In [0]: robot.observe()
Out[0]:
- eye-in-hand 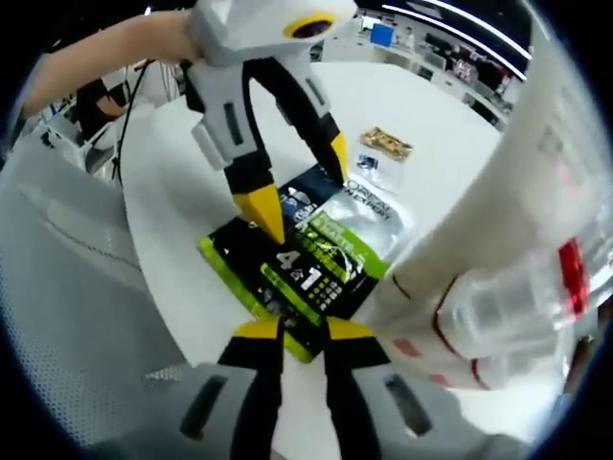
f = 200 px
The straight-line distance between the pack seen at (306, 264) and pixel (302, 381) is 84 mm.
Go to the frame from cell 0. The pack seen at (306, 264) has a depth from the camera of 143 mm.
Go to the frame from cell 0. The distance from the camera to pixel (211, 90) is 80 mm.
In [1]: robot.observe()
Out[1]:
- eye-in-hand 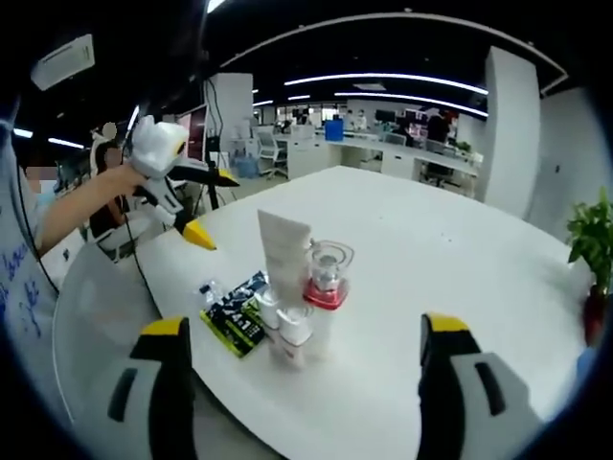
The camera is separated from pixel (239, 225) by 553 mm.
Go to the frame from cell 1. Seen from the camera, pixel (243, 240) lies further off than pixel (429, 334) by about 415 mm.
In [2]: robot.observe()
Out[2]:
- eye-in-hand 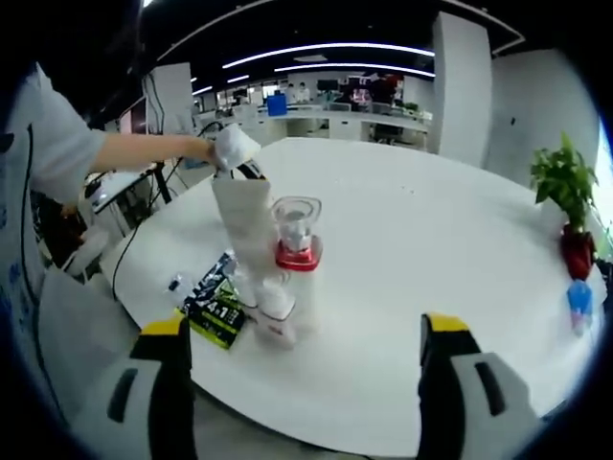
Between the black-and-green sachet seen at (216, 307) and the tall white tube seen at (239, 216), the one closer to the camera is the tall white tube.
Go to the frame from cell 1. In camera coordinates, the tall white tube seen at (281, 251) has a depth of 187 mm.
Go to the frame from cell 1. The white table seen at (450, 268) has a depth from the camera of 367 mm.
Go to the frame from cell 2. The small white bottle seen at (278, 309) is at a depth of 162 mm.
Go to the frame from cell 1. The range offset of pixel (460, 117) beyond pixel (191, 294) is 2846 mm.
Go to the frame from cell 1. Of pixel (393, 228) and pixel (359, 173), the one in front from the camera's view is pixel (393, 228).
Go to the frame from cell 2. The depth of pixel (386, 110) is 2926 mm.
